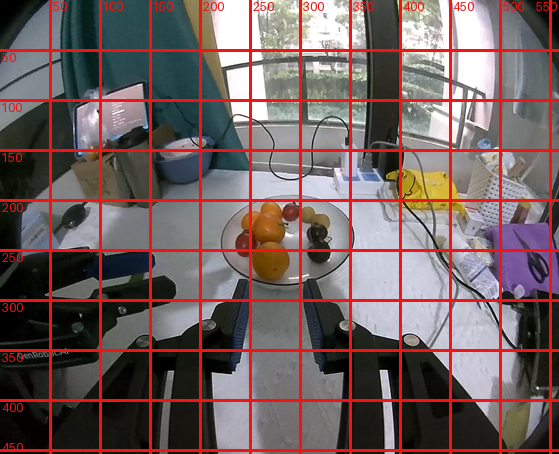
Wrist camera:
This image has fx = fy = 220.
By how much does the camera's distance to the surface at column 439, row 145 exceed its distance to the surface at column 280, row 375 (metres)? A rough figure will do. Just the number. 1.21
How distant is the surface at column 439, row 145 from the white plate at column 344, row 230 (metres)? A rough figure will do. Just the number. 1.87
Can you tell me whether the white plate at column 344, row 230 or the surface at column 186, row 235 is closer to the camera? white plate at column 344, row 230
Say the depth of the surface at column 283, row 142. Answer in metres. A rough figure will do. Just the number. 1.84
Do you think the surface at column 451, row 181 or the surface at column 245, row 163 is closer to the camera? surface at column 451, row 181
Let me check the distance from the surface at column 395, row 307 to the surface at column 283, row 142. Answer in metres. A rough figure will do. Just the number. 1.85
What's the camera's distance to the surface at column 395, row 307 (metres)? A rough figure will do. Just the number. 0.21
